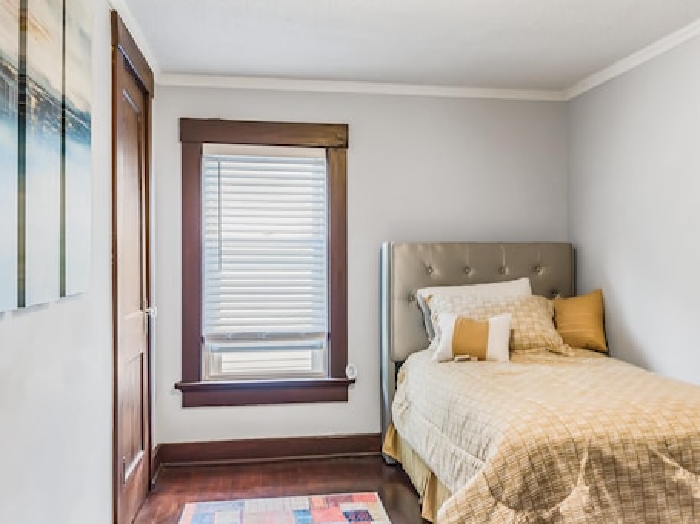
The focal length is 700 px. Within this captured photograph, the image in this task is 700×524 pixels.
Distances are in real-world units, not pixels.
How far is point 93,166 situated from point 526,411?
1.77 m

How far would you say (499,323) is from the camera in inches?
144

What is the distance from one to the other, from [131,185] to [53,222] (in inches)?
59.3

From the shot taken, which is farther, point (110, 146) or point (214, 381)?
point (214, 381)

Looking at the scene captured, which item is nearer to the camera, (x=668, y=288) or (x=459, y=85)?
(x=668, y=288)

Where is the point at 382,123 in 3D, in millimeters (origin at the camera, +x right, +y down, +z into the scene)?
(206, -867, 4419)

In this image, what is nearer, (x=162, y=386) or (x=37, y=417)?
(x=37, y=417)

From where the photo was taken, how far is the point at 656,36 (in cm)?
337

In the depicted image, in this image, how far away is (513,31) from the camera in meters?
3.36

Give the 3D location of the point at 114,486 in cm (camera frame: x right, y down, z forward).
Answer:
(-95, 91, 289)

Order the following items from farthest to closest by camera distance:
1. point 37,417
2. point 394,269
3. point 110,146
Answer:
point 394,269
point 110,146
point 37,417

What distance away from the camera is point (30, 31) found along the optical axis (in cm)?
185

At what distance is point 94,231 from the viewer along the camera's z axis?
260 cm

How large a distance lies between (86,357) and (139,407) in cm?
124

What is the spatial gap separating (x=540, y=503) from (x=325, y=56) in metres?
2.60

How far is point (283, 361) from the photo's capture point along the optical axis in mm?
4391

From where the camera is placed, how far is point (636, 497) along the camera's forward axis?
87.1 inches

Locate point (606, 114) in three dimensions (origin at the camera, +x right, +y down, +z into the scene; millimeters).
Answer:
(1496, -861, 4004)

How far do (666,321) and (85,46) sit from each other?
2811mm

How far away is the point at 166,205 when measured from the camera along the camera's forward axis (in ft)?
14.0

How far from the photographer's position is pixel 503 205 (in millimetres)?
4509

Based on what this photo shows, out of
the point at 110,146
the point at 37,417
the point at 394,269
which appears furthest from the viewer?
the point at 394,269

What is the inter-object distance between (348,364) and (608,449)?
2306mm
